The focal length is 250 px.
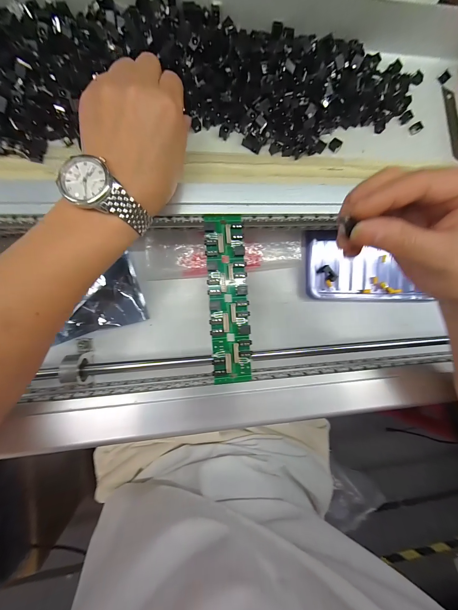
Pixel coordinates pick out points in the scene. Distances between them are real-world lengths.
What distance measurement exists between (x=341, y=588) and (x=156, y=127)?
395 millimetres

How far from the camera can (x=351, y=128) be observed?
293 millimetres

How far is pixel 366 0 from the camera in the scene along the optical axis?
31.2 centimetres

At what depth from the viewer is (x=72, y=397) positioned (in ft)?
0.810

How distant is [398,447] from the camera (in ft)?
3.011

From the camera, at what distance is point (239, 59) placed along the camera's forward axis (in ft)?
0.827

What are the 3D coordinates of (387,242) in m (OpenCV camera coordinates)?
(0.098, -0.038, 0.152)

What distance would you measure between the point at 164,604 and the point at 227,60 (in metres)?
0.482

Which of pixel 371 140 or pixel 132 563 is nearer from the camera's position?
pixel 132 563

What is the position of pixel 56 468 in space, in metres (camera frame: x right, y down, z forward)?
(-0.403, 0.382, 0.576)

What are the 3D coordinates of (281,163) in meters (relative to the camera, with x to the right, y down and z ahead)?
(0.059, -0.159, 0.277)

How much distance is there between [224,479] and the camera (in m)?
0.338

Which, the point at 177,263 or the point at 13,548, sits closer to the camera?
the point at 177,263

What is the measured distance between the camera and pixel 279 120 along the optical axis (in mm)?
258

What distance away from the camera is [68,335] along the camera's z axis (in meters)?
0.335

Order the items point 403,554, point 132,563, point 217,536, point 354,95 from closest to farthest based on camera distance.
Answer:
1. point 132,563
2. point 217,536
3. point 354,95
4. point 403,554

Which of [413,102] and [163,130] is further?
[413,102]

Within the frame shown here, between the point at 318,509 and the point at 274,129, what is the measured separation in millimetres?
536

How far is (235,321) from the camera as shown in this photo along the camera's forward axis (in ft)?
0.889

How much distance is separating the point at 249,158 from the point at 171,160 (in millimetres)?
106

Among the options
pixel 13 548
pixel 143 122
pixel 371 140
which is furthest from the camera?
pixel 13 548

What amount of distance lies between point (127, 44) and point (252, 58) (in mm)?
121
